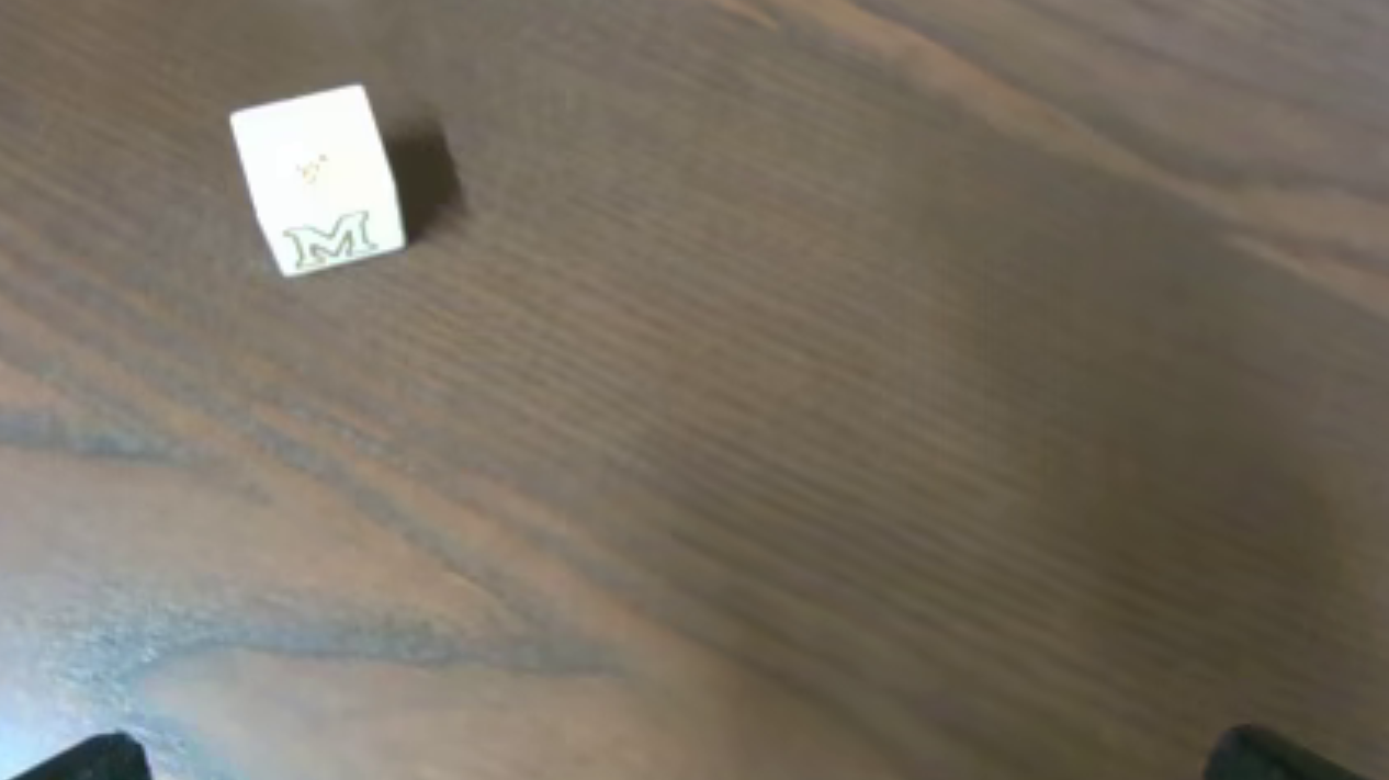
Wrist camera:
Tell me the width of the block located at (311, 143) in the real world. That'd be about 3.0 centimetres.
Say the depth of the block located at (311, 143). Somewhere near 23.9 centimetres.
